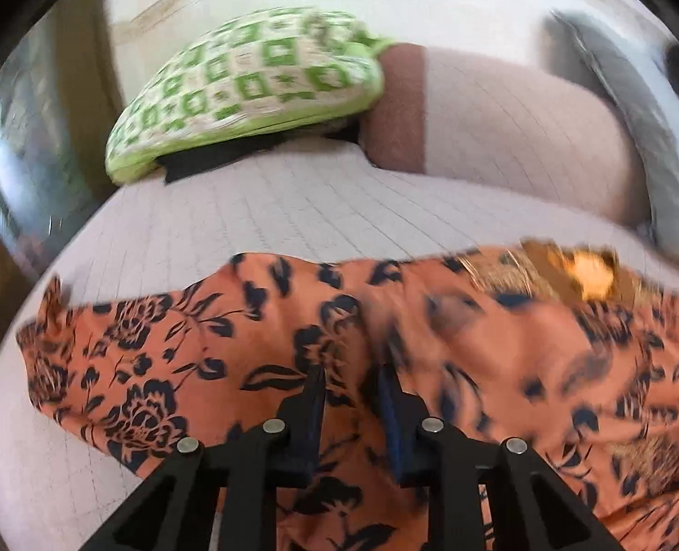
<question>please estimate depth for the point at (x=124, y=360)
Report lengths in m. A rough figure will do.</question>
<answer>0.16 metres</answer>
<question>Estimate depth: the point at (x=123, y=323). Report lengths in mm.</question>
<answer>188 millimetres</answer>
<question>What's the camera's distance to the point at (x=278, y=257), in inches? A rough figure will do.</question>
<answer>8 inches</answer>
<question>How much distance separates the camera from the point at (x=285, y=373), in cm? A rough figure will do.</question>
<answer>14 centimetres</answer>
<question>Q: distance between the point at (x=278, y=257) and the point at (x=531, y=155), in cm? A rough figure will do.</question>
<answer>39 centimetres</answer>
